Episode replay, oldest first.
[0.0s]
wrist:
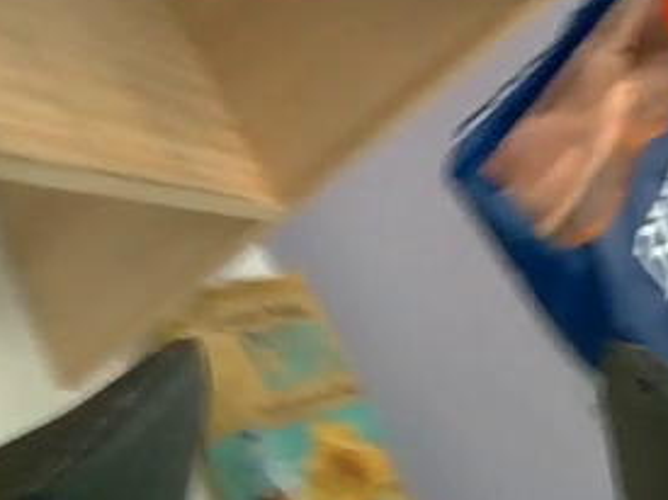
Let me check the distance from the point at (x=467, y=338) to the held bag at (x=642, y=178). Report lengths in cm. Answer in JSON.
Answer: {"answer_cm": 72.4}
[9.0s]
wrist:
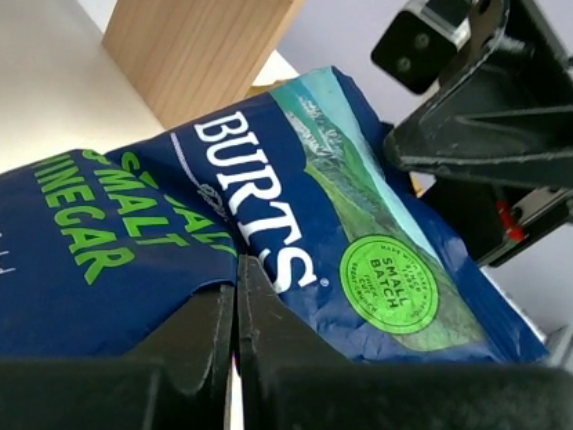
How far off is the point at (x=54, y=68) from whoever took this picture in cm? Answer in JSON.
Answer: {"answer_cm": 53.9}
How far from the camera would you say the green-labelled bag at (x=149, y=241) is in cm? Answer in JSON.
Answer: {"answer_cm": 12.8}
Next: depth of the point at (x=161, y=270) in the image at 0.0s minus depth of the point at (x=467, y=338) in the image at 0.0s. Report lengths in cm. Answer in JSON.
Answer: {"answer_cm": -32.8}
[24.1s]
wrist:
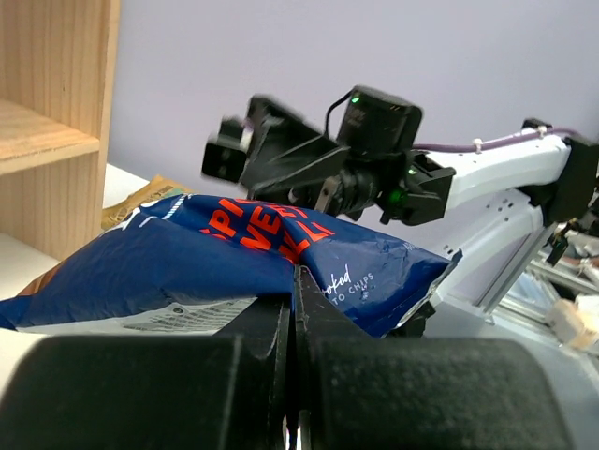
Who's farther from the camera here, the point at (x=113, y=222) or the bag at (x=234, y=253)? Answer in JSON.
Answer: {"answer": "point at (x=113, y=222)"}
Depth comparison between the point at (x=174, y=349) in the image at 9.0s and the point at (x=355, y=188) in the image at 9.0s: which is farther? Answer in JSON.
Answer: {"answer": "point at (x=355, y=188) in the image at 9.0s"}
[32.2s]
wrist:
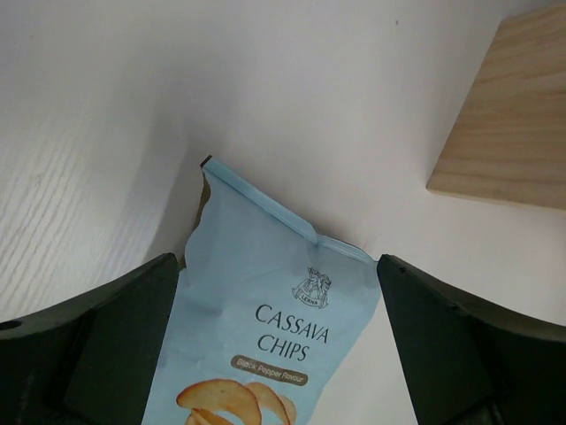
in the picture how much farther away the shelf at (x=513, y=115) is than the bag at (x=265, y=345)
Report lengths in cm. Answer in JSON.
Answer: {"answer_cm": 9.2}
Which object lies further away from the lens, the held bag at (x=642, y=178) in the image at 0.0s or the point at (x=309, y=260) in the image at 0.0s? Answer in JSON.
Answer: {"answer": "point at (x=309, y=260) in the image at 0.0s"}
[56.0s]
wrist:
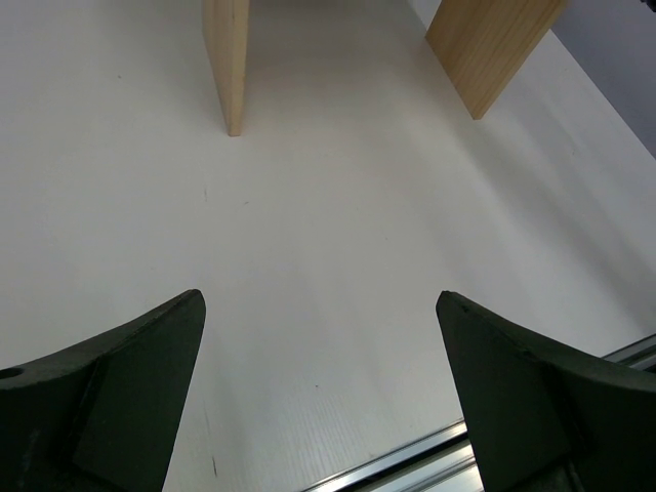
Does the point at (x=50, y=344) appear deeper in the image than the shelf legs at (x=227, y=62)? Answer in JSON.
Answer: {"answer": false}
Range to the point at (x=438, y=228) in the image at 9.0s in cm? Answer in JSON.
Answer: {"answer_cm": 17.9}
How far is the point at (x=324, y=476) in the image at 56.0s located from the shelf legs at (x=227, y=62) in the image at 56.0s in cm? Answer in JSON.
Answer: {"answer_cm": 42.9}
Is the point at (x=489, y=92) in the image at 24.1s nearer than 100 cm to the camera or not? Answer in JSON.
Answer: {"answer": true}
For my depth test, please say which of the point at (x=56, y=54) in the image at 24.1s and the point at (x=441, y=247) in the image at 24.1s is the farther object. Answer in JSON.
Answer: {"answer": "point at (x=441, y=247) in the image at 24.1s"}
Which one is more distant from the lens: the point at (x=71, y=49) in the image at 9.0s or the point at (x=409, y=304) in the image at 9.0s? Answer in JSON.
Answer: {"answer": "point at (x=71, y=49) in the image at 9.0s"}
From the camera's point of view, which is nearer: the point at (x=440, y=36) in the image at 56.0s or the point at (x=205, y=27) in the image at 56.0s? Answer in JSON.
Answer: {"answer": "point at (x=205, y=27) in the image at 56.0s"}
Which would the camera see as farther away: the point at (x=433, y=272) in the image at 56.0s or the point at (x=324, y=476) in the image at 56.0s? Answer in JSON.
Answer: {"answer": "point at (x=433, y=272) in the image at 56.0s"}
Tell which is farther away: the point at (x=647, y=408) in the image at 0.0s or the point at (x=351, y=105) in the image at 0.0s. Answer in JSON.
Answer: {"answer": "point at (x=351, y=105) in the image at 0.0s"}
